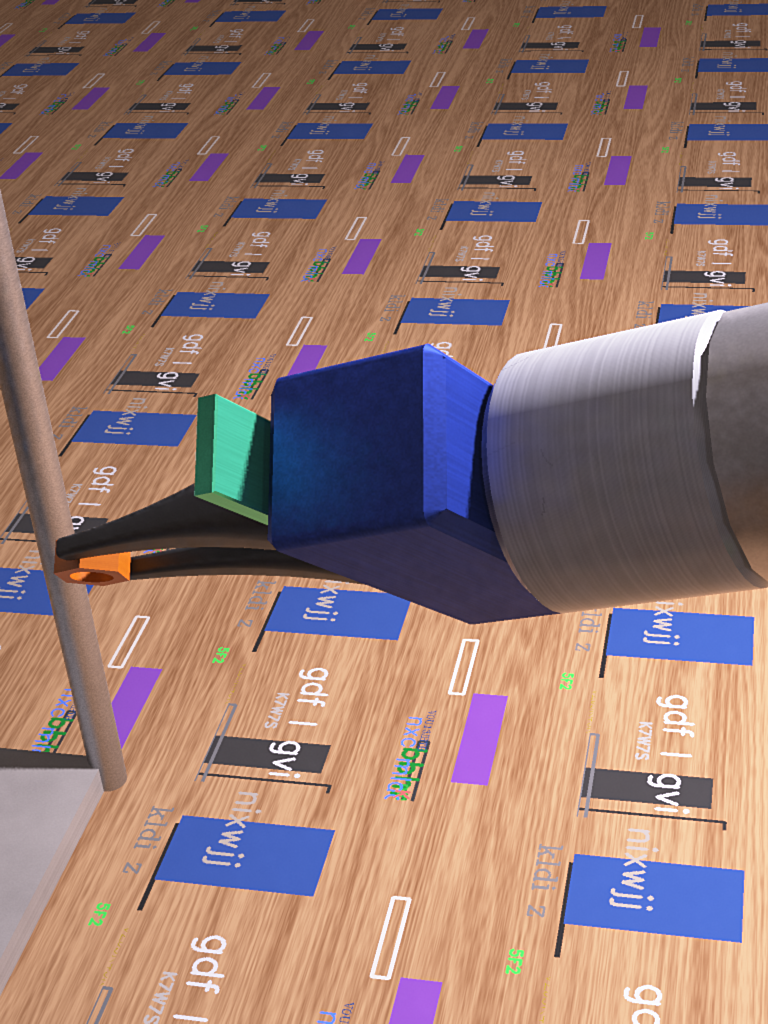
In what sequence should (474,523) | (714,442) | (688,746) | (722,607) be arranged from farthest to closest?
(722,607) > (688,746) > (474,523) > (714,442)

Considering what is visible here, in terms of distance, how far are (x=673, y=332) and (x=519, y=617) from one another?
111mm

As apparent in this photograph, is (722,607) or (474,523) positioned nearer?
(474,523)

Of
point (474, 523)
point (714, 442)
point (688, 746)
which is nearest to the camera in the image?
point (714, 442)

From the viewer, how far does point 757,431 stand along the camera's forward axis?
1.111ft

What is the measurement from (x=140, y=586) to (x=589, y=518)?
642 millimetres

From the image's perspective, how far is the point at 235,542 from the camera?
417 mm

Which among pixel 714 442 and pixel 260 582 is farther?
pixel 260 582

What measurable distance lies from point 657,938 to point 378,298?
26.73 inches

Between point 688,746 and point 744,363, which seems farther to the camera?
point 688,746

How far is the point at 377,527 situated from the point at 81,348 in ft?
3.02

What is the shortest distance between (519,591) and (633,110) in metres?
1.26

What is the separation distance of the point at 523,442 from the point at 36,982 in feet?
1.50

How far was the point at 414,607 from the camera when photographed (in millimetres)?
933

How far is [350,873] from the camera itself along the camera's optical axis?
2.498 feet

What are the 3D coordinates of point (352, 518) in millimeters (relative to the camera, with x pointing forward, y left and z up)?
(365, 7, -1)

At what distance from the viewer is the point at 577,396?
0.36 meters

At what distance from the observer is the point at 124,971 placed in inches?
28.41

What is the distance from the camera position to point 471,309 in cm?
125.0

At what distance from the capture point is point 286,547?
37.6 cm

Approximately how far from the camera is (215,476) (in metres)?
0.37

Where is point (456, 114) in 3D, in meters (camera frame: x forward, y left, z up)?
(1.618, -0.072, 0.398)

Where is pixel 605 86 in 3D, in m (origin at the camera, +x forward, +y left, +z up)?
(1.655, -0.226, 0.435)
